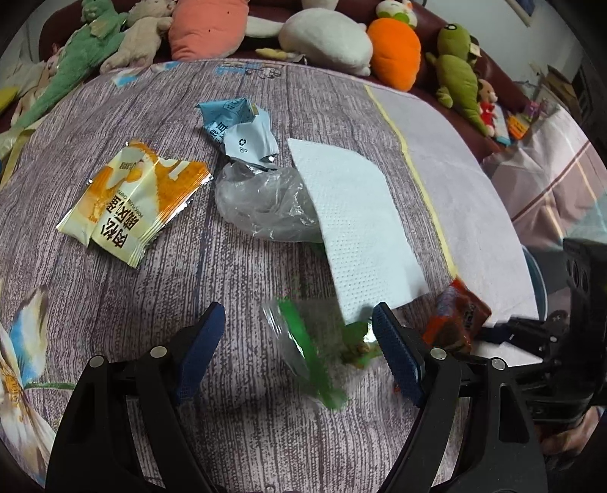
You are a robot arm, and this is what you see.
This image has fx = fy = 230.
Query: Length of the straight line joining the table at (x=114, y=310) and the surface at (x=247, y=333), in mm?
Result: 100
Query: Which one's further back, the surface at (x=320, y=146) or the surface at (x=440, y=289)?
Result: surface at (x=440, y=289)
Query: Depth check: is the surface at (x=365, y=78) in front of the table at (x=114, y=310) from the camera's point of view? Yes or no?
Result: No
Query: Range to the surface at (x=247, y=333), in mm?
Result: 140
